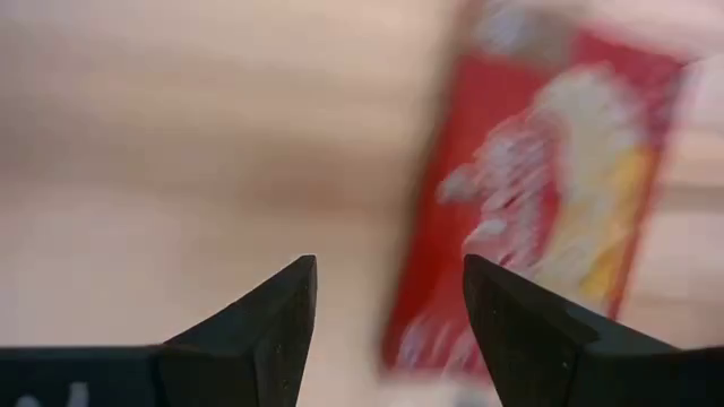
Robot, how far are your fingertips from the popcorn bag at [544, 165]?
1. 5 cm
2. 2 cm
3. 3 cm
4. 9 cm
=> 4
